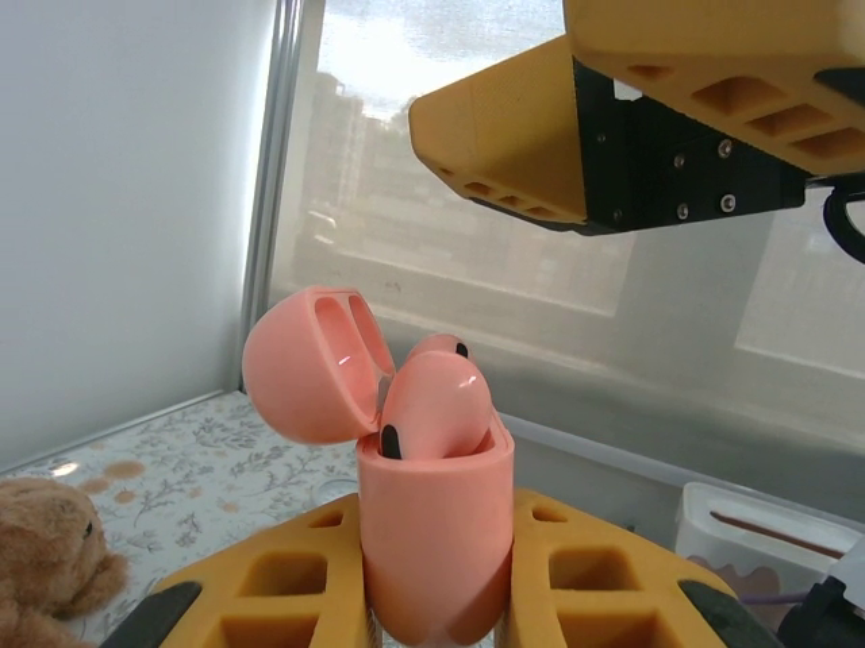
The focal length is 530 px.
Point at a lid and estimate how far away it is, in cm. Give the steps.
Pixel: (319, 370)
Endpoints: (289, 297), (345, 440)
Size in the image = √((345 - 289)² + (440 - 297)²) = 154 px
Physical size ≈ 2.2 cm
Distance from the camera = focal length · physical size / size in the image = 530 · 2.2 / 154 = 7.6 cm
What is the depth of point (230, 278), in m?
0.869
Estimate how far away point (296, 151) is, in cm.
87.7
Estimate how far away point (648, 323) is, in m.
0.730
